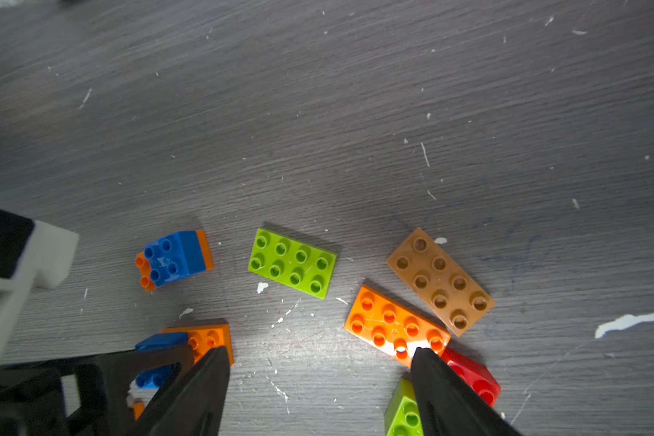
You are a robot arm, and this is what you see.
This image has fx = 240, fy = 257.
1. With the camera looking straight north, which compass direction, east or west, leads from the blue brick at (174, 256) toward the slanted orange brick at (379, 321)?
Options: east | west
east
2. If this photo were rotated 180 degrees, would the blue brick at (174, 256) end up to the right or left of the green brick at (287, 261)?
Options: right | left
right
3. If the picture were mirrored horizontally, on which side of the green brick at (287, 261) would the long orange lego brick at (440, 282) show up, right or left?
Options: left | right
left
